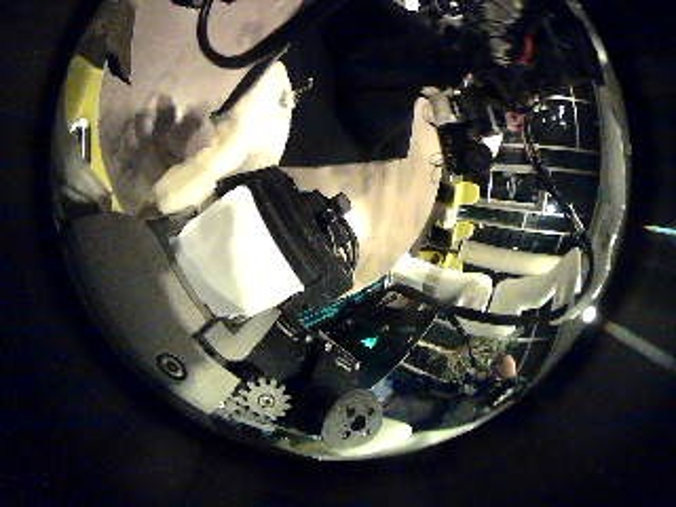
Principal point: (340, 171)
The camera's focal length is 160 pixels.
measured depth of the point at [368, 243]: 27.5 centimetres
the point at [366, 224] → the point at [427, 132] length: 35.1 centimetres
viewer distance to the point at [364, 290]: 38.7 centimetres
